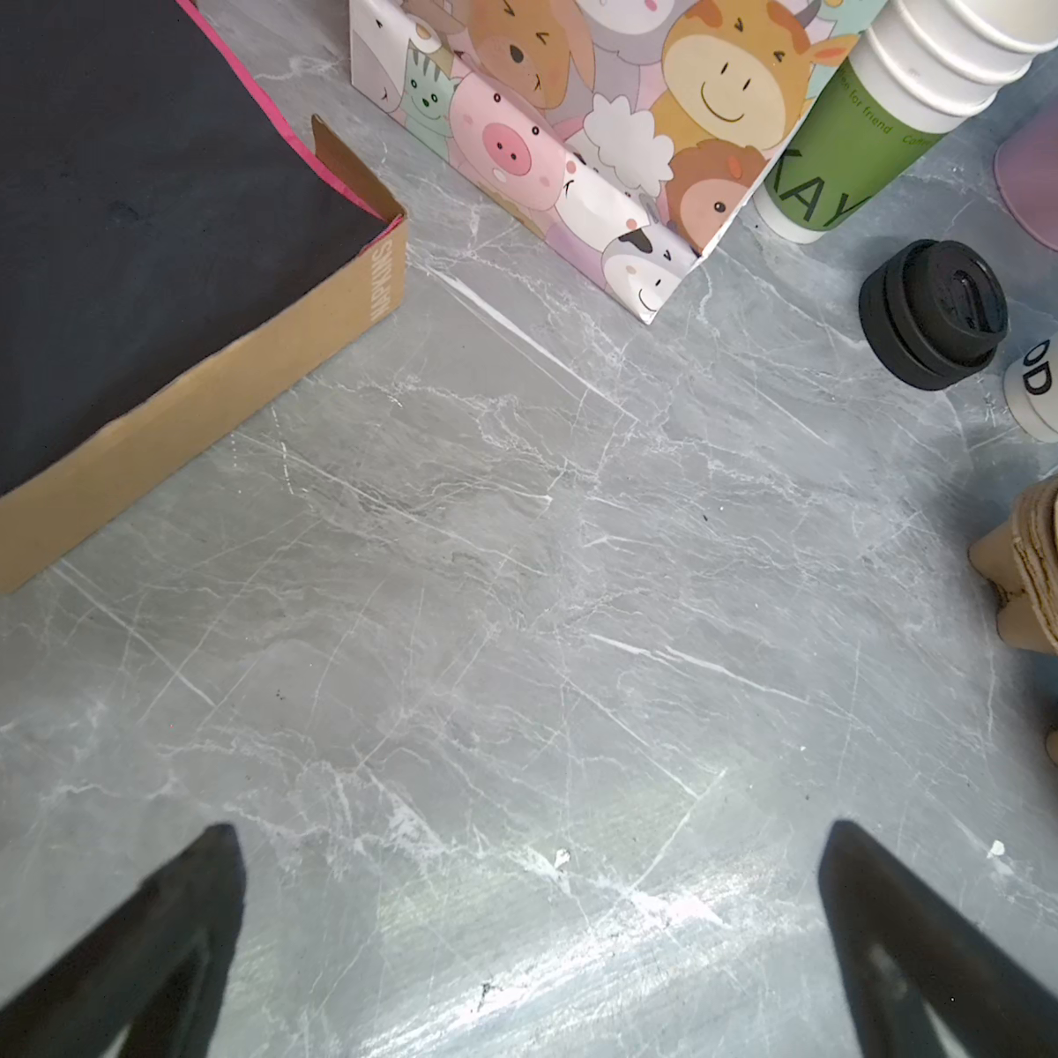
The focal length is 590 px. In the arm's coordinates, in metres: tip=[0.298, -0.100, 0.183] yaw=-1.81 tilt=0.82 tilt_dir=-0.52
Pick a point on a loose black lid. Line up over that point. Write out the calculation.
Loose black lid: pixel (934, 313)
Where the gripper would land: (426, 777)
Error right in the picture ~ 0.290 m
Error up in the picture ~ 0.242 m
Picture right, in the arm's axes = (cos(yaw), sin(yaw)) = (cos(-1.81), sin(-1.81)) = (-0.237, -0.972)
Picture up, in the arm's axes = (-sin(yaw), cos(yaw)) = (0.972, -0.237)
Move = error right * picture right + error up * picture up = 0.290 * (-0.237, -0.972) + 0.242 * (0.972, -0.237) = (0.166, -0.339) m
Goal = tip + move = (0.298, -0.100) + (0.166, -0.339) = (0.464, -0.439) m
Length of the move = sqrt(0.166**2 + (-0.339)**2) = 0.377 m
Lined up before the move (within 0.02 m)? 0.377 >= 0.02, so no
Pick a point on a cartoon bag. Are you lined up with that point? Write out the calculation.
Cartoon bag: pixel (591, 118)
Where the gripper would land: (426, 777)
Error right in the picture ~ 0.051 m
Error up in the picture ~ 0.259 m
Picture right, in the arm's axes = (cos(yaw), sin(yaw)) = (cos(-1.81), sin(-1.81)) = (-0.237, -0.972)
Picture up, in the arm's axes = (-sin(yaw), cos(yaw)) = (0.972, -0.237)
Move = error right * picture right + error up * picture up = 0.051 * (-0.237, -0.972) + 0.259 * (0.972, -0.237) = (0.240, -0.111) m
Goal = tip + move = (0.298, -0.100) + (0.240, -0.111) = (0.538, -0.211) m
Length of the move = sqrt(0.240**2 + (-0.111)**2) = 0.264 m
Lined up (within 0.02 m)? 0.264 >= 0.02, so no
